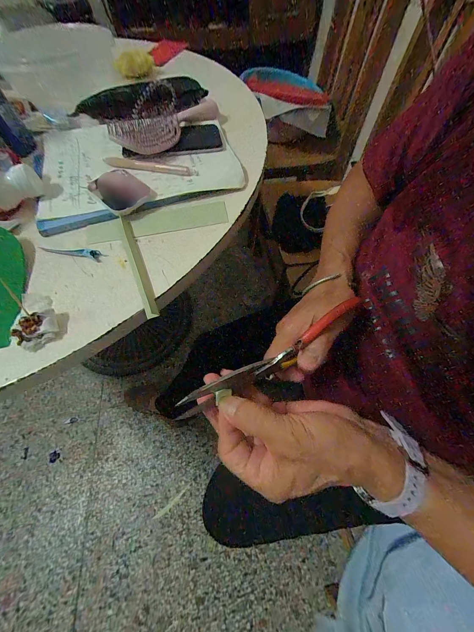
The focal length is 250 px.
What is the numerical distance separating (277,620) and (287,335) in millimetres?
856

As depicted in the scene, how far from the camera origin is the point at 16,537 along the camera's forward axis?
0.713 metres

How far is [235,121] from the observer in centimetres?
48.0

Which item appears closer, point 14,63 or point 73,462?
point 14,63

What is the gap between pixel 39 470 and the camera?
801 millimetres

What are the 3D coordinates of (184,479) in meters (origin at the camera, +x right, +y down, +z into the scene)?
(-0.168, 0.527, 0.791)

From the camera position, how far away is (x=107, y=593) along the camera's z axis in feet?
2.151

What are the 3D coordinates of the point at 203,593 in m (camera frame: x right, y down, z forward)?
(-0.090, 0.743, 0.658)

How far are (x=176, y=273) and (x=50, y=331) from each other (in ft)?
0.469

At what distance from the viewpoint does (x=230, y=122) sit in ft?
1.550

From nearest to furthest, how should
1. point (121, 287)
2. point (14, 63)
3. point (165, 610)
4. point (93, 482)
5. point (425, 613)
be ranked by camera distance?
point (121, 287)
point (425, 613)
point (14, 63)
point (165, 610)
point (93, 482)

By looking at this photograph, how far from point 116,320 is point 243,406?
17.1 cm

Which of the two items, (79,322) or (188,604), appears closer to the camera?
(79,322)

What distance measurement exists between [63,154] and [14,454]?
37.43 inches

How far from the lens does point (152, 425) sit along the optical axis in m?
0.873

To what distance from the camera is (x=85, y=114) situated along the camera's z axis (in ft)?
1.400

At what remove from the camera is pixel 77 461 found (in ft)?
2.658

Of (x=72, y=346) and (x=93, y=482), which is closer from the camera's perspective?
(x=72, y=346)

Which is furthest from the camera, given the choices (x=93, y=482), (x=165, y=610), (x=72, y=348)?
(x=93, y=482)

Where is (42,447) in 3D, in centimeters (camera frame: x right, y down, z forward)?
(-65.5, 44.4, 82.8)

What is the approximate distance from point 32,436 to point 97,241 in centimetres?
89.1

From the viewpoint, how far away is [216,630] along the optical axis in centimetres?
61.8

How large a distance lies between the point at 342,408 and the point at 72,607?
0.957m
